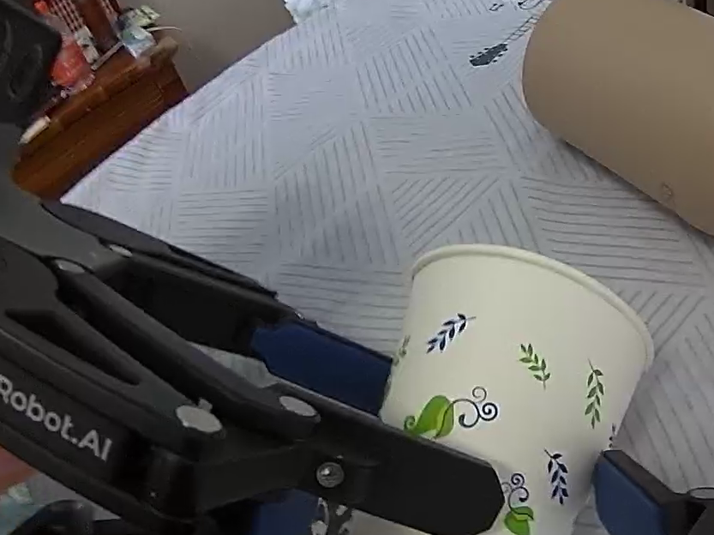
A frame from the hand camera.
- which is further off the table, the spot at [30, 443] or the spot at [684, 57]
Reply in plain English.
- The one that's higher is the spot at [30, 443].
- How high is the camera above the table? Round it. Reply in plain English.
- The camera is 0.19 meters above the table.
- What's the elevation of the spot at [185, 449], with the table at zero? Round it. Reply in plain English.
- Measured up from the table, the spot at [185, 449] is at 0.12 meters.
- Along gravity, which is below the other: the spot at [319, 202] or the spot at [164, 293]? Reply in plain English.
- The one that's lower is the spot at [319, 202].
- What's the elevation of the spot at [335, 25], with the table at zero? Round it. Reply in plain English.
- Measured up from the table, the spot at [335, 25] is at 0.00 meters.
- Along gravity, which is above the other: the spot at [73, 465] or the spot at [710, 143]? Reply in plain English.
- The one that's higher is the spot at [73, 465].
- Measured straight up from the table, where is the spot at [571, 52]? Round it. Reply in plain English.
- Measured up from the table, the spot at [571, 52] is at 0.06 meters.
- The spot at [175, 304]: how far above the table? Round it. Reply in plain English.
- Measured up from the table, the spot at [175, 304] is at 0.07 meters.
